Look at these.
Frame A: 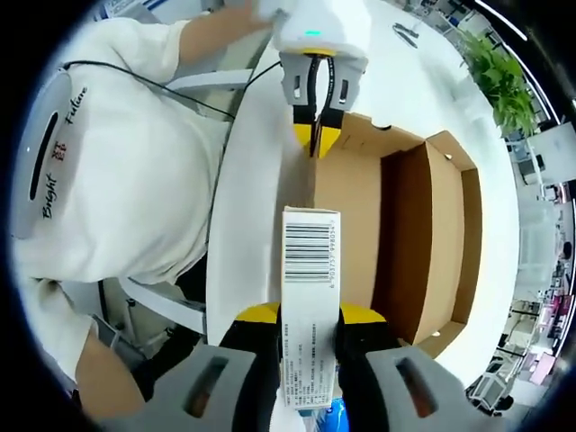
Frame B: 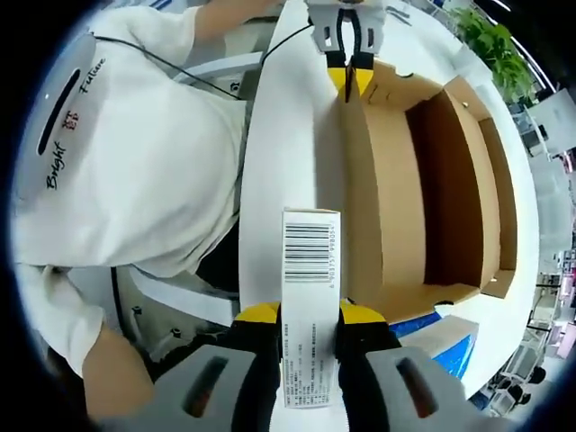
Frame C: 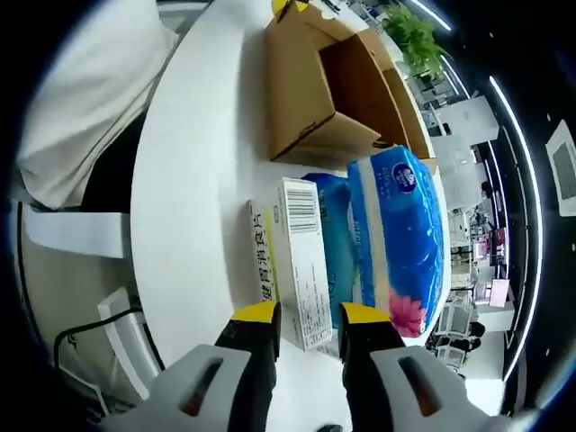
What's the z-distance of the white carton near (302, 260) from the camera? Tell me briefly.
Close to 0.12 meters.
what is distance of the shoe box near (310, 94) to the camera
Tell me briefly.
0.13 meters or so.
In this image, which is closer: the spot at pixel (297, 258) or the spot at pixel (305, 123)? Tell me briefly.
The spot at pixel (297, 258) is closer to the camera.
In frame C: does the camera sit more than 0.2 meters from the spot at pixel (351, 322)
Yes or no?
no
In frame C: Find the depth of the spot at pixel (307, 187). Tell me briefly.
The spot at pixel (307, 187) sits about 0.13 meters away.
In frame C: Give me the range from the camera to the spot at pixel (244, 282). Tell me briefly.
The spot at pixel (244, 282) sits about 0.15 meters away.
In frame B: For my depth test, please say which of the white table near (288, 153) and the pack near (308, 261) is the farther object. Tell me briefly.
That's the white table.
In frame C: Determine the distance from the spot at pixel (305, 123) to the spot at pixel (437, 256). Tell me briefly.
Around 0.14 meters, point to point.
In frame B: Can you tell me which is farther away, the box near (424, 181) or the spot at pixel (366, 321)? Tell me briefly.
The box near (424, 181), I'd say.
